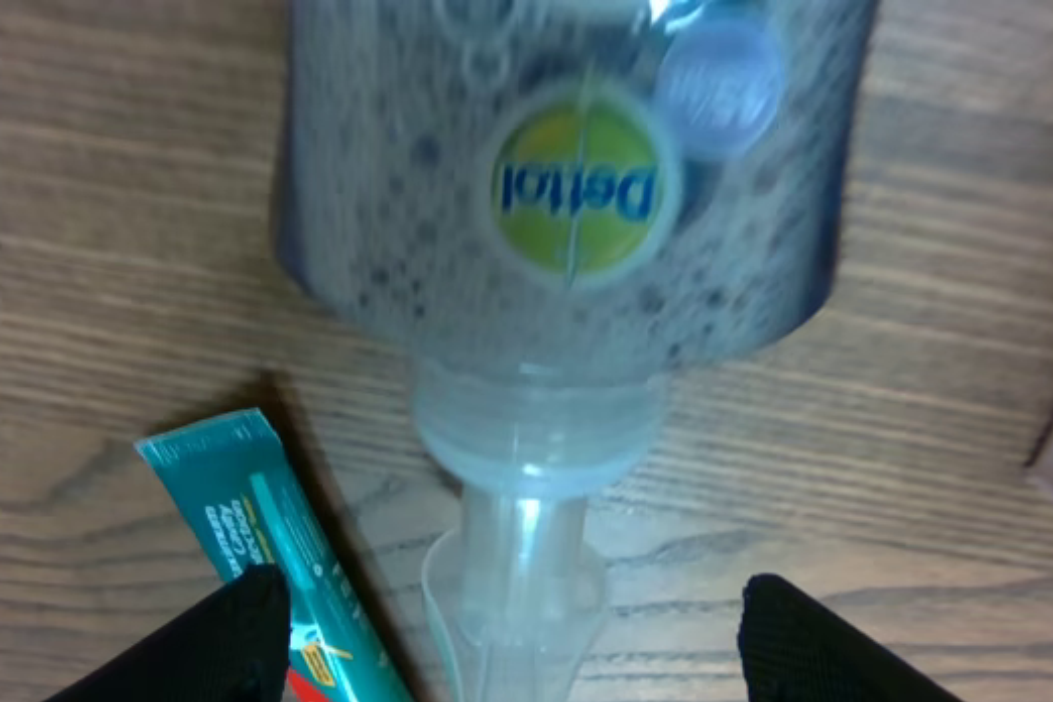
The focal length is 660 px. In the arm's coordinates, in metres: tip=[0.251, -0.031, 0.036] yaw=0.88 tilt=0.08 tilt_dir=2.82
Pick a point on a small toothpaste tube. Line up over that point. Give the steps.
Small toothpaste tube: at (220, 464)
Where the gripper would land: (523, 440)
Gap right in the image ≈ -0.062 m
Gap up in the image ≈ -0.003 m
Image right, in the arm's axes = (cos(yaw), sin(yaw)) = (cos(0.88), sin(0.88)) = (0.637, 0.771)
Image up, in the arm's axes = (-sin(yaw), cos(yaw)) = (-0.771, 0.637)
Move = gap right × image right + gap up × image up = -0.062 × (0.637, 0.771) + (-0.003) × (-0.771, 0.637) = (-0.037, -0.050) m
New position = tip + move = (0.251, -0.031) + (-0.037, -0.050) = (0.214, -0.081) m
Distance to move = √((-0.037)² + (-0.050)²) = 0.062 m
Lined up to begin with (within 0.02 m)? 0.062 ≥ 0.02, so no
